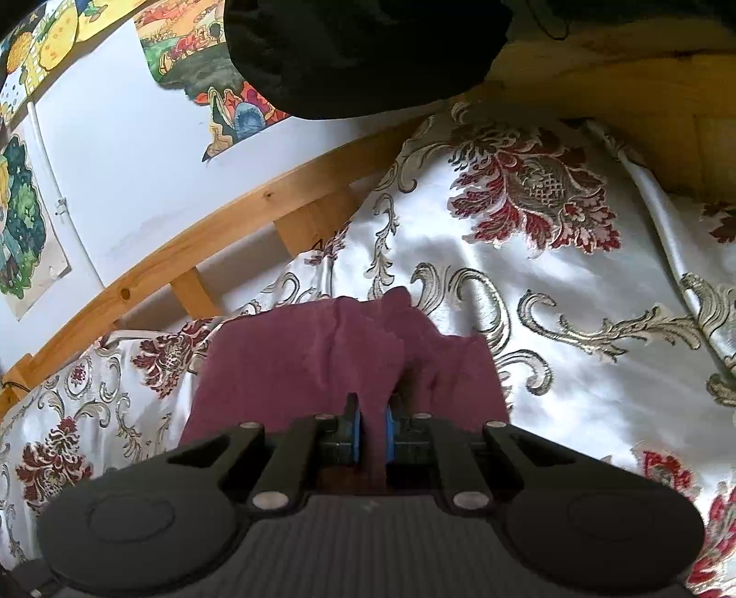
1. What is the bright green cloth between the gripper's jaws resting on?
The cloth at the jaws is actually maroon, and it is resting on a shiny patterned cover.
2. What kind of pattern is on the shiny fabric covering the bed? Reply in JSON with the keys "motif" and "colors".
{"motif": "floral with curling scrolls", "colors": ["red", "gold", "silver-white"]}
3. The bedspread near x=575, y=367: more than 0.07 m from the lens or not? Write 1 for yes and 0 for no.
1
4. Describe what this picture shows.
A black gripper is at a piece of plain fabric lying on a shiny, ornate bedspread, with a wooden rail and colourful pictures on a white wall behind.
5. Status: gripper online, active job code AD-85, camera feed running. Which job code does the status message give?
AD-85
